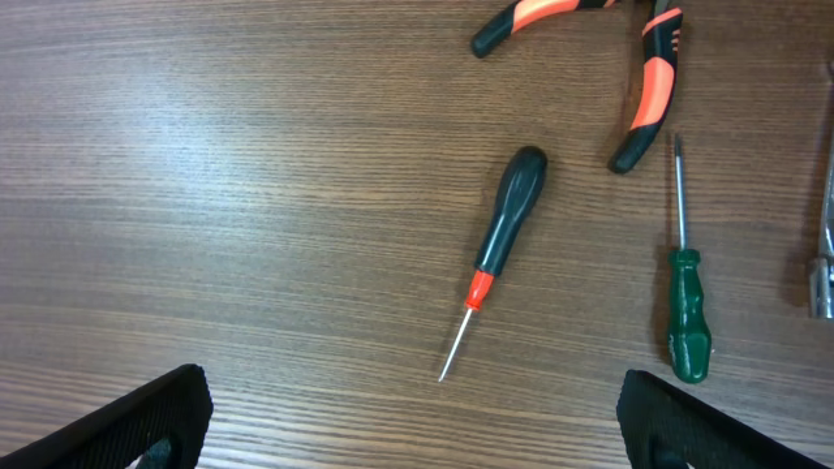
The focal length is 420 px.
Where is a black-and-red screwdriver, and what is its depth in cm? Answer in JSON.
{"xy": [523, 180], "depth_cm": 23.4}
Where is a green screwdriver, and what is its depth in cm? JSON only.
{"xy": [691, 338], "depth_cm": 22.6}
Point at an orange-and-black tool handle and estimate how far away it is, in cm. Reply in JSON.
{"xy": [519, 20], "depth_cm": 23.9}
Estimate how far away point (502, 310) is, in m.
0.256
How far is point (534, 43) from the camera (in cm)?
25.1
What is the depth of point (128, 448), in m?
0.069
